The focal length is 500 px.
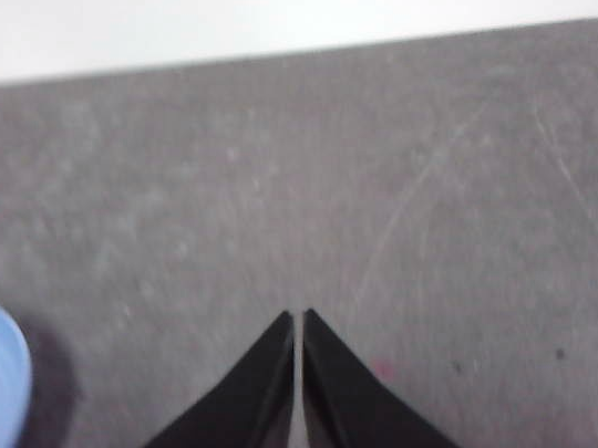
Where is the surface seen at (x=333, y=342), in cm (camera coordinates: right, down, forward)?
(0.7, 2.4, 10.4)

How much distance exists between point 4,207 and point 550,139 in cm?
47.3

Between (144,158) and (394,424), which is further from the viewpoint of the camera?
(144,158)

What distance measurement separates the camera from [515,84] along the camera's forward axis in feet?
1.76

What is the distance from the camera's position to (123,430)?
0.810 ft

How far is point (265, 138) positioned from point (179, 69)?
264mm

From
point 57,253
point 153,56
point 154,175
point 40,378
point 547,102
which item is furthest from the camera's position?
point 153,56

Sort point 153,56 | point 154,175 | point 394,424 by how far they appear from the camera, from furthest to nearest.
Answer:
point 153,56 > point 154,175 > point 394,424

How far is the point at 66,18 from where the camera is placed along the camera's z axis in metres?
0.64

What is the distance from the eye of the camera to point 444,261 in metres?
0.32

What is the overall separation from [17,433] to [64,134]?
385mm

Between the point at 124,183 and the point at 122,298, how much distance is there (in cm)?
15.0

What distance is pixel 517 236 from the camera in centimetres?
33.5

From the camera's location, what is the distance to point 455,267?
316 mm

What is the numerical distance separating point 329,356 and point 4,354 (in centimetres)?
24.5

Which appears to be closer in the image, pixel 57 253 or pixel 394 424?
pixel 394 424

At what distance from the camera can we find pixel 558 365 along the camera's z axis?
253mm

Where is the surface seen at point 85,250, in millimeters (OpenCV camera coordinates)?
(-155, 19, 365)

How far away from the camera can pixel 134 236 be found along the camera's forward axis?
0.37m

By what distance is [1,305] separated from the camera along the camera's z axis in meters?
0.33

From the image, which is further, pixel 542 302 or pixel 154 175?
pixel 154 175

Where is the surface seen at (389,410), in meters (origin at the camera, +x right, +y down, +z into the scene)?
(0.014, 0.029, 0.079)

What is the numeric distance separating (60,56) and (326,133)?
0.42 meters
